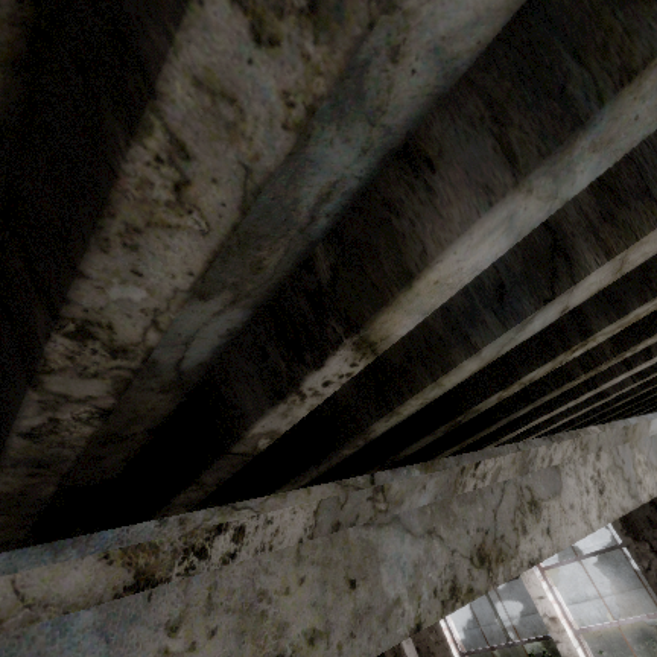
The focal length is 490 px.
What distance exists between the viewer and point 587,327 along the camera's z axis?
1.63 metres

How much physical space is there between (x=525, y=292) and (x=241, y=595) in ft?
3.13

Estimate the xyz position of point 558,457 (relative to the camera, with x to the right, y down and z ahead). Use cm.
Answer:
(95, 54, 214)

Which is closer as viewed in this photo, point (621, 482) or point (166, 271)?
point (166, 271)

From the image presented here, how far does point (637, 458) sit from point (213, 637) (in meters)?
2.63

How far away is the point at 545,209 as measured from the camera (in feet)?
2.65

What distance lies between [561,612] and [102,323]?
800cm

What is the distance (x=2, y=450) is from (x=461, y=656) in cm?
892

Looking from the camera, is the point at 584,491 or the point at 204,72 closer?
the point at 204,72

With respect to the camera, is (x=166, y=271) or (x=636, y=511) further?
(x=636, y=511)

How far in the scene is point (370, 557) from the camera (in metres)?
1.31

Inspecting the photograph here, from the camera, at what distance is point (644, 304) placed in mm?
1537

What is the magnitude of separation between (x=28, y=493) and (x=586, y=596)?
18.8 metres

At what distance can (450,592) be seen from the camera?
1500mm

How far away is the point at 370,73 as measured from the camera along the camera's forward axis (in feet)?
2.16

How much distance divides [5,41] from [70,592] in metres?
0.82

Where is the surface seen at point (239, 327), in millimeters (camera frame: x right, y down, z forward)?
(-206, -3, 1088)

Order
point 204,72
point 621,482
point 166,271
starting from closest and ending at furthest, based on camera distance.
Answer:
point 204,72 → point 166,271 → point 621,482

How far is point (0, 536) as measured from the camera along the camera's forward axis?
1.18 m

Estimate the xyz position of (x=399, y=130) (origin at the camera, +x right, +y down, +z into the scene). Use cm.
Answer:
(11, -31, 77)

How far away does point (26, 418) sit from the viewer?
749 mm

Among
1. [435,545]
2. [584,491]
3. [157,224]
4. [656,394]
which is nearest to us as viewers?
[157,224]

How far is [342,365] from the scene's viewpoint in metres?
1.06
